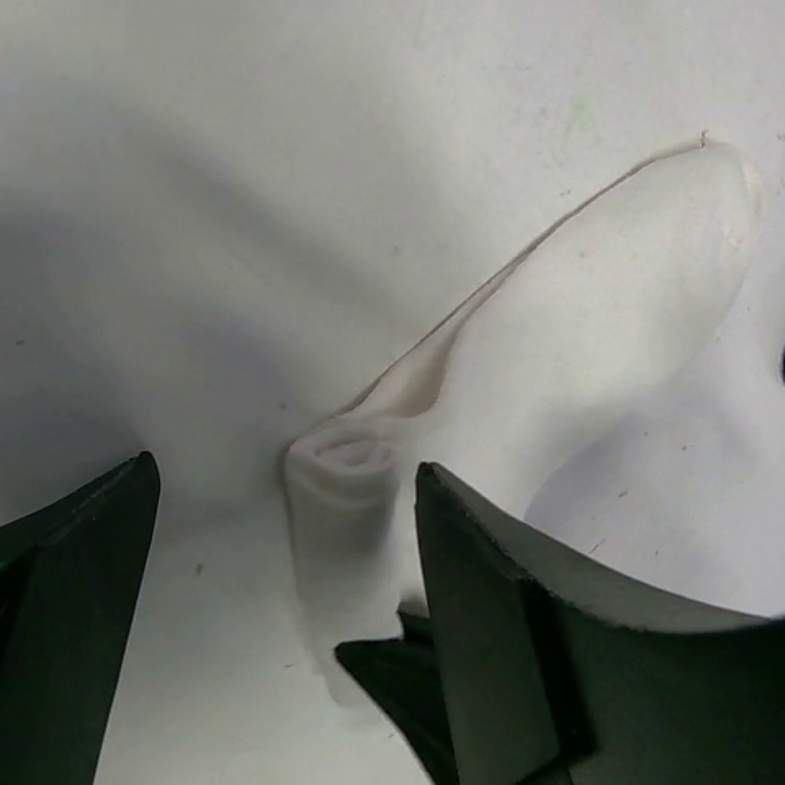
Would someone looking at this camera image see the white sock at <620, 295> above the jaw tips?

yes

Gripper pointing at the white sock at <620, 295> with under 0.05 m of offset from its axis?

no

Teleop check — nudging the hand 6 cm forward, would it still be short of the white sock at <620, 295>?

yes

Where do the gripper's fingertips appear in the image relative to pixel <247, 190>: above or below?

below

